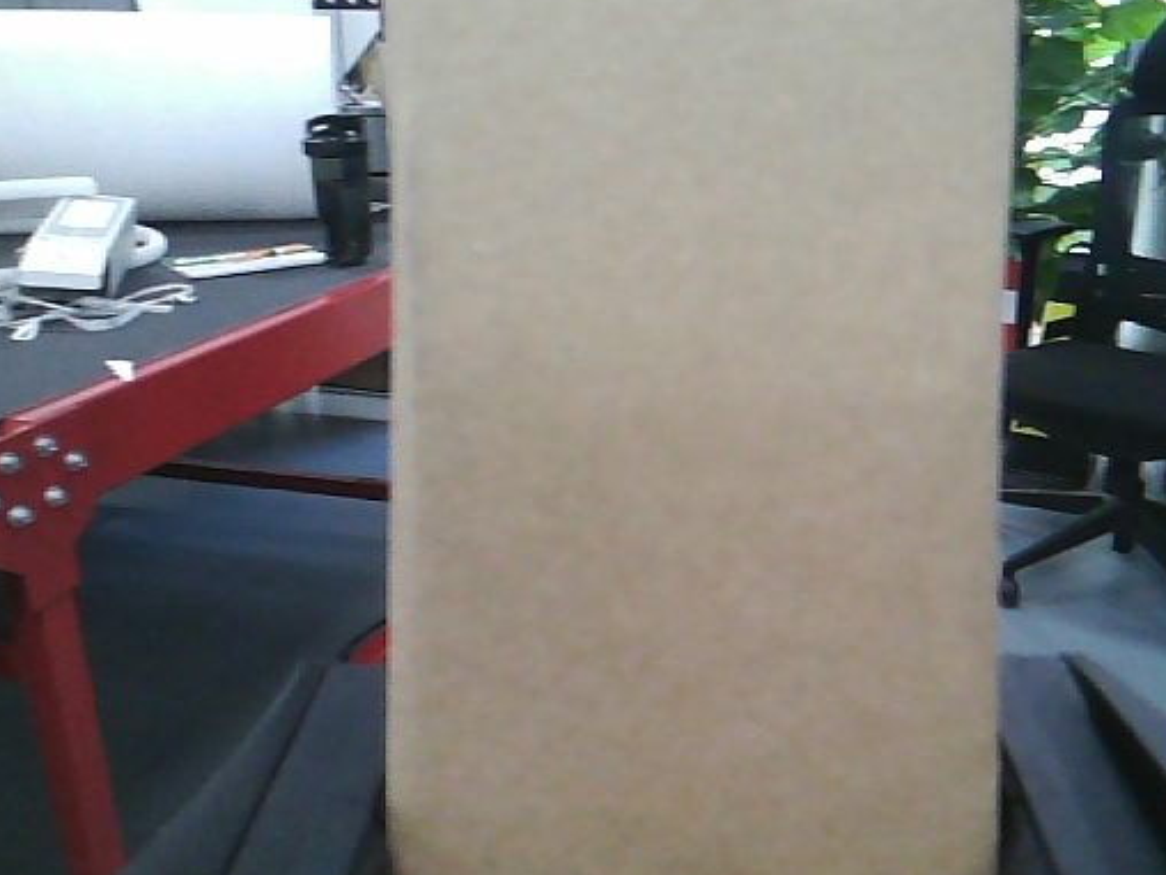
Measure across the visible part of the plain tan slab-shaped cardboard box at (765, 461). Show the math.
Real size ~ 4.5 cm
Edge pixels: (398, 461), (995, 461)
Apparent size = 995 - 398 = 597 px
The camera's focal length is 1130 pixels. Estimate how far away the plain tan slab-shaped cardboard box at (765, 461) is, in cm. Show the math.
Depth = focal length * real size / apparent size = 1130 * 4.5 / 597 = 8.5 cm
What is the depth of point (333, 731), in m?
0.092
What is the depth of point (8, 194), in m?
1.618
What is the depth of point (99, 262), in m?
1.377
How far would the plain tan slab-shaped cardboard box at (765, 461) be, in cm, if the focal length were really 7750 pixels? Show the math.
Depth = focal length * real size / apparent size = 7750 * 4.5 / 597 = 58.4 cm
